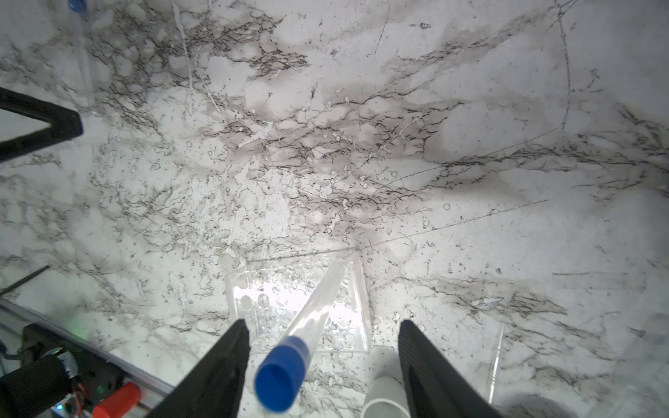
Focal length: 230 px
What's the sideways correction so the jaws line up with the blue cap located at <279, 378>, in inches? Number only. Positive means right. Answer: -0.6
